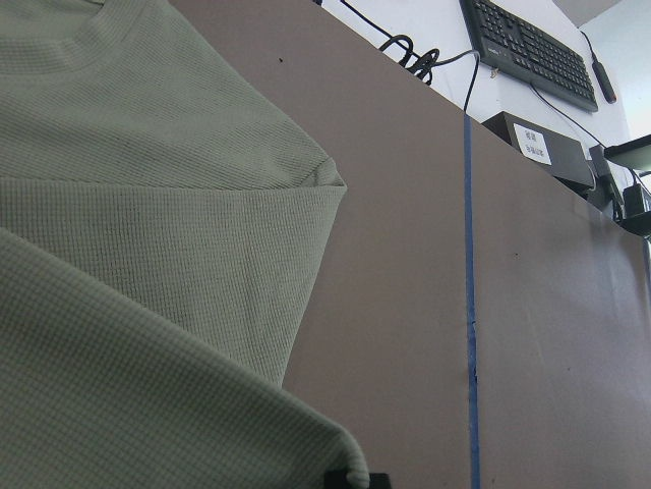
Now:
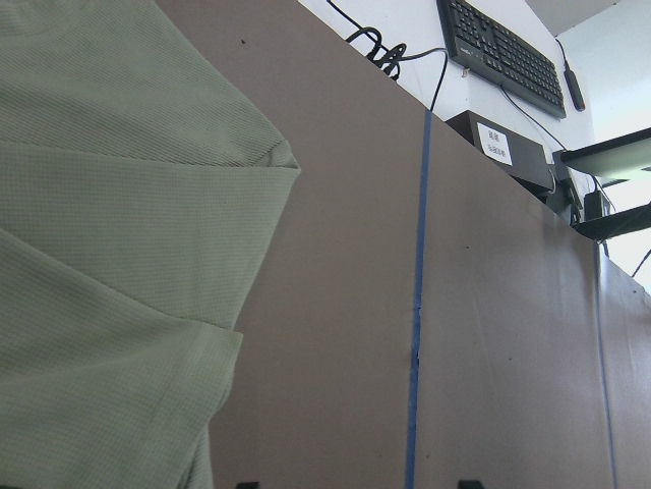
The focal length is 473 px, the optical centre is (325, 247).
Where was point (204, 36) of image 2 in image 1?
[242, 57]
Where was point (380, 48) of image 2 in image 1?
[412, 55]
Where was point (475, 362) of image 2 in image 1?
[534, 375]
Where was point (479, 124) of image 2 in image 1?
[516, 125]
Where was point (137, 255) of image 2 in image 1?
[192, 288]
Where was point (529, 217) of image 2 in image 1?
[575, 218]
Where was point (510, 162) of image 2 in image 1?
[549, 162]
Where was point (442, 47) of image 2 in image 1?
[471, 49]
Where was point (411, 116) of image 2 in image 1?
[450, 123]
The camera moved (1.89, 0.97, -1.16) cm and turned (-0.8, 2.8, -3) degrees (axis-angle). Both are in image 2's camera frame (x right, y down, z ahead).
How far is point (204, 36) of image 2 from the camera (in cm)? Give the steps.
Same point in image 1: (242, 57)
Lens distortion: small
With the camera's turn undone = (242, 57) rotated by (0.8, -2.8, 3) degrees = (228, 43)
Shift in x = 228 - 204 = 24 px
Pixels from centre = 228 - 325 = -97 px
Depth = (focal length × move right - pixels from centre × move ahead) / shift = (473 × 1.89 - (-97) × (-1.16)) / 24 = (893.97 - 112.52) / 24 = 781.45 / 24 = 32.6 cm
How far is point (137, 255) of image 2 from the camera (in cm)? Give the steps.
Same point in image 1: (192, 288)
Lens distortion: small
With the camera's turn undone = (192, 288) rotated by (0.8, -2.8, 3) degrees = (165, 274)
Shift in x = 165 - 137 = 28 px
Pixels from centre = 165 - 325 = -160 px
Depth = (focal length × move right - pixels from centre × move ahead) / shift = (473 × 1.89 - (-160) × (-1.16)) / 28 = (893.97 - 185.6) / 28 = 708.37 / 28 = 25.3 cm
